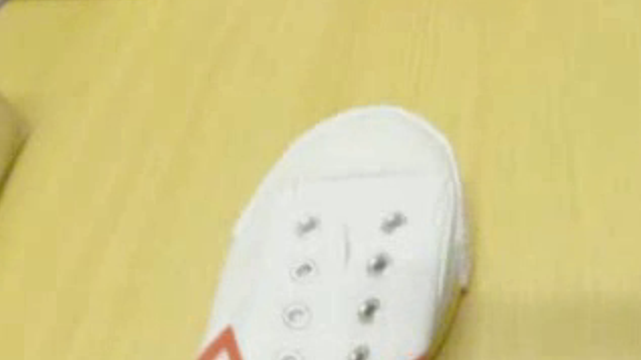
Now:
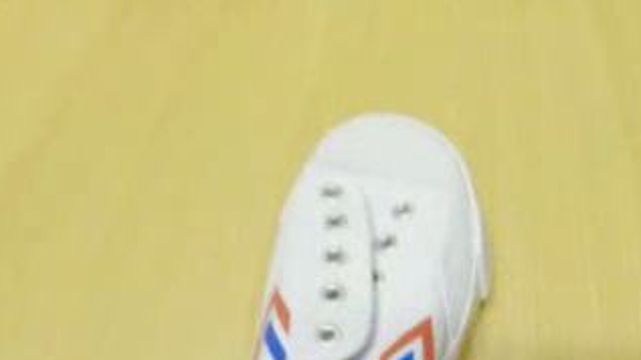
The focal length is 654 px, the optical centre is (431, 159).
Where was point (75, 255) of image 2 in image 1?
[470, 275]
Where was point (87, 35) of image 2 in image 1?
[334, 6]
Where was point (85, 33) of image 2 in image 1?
[330, 4]
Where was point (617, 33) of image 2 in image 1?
out of view
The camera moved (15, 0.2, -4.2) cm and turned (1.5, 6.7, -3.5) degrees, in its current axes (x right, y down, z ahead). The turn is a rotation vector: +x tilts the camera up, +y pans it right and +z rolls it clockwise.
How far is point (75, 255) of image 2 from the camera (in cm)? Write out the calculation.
Match in image 1: (470, 275)
Lens distortion: too large to triangulate
Depth ~ 27.0 cm
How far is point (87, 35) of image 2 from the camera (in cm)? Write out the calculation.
Match in image 1: (334, 6)
Lens distortion: too large to triangulate
Depth ~ 41.3 cm
